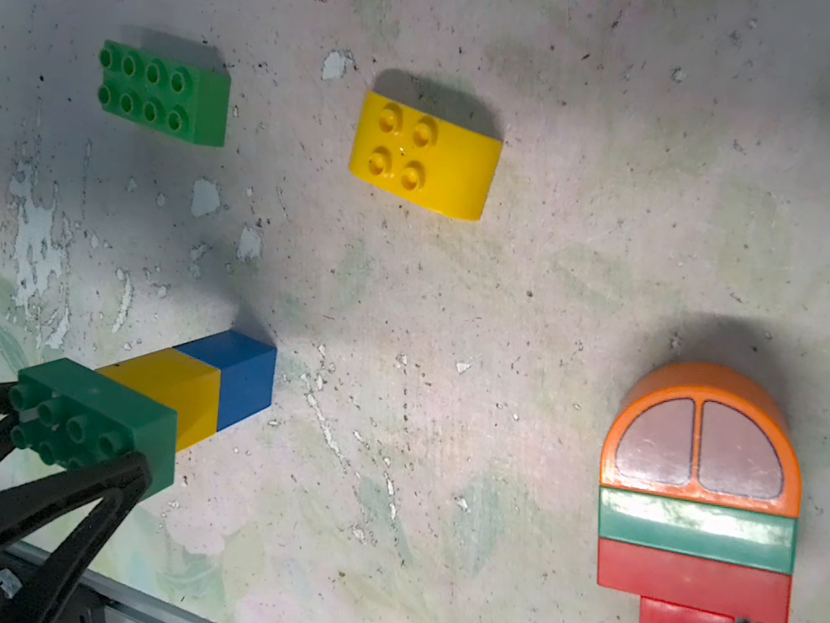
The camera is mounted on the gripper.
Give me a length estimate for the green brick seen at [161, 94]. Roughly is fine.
3 in
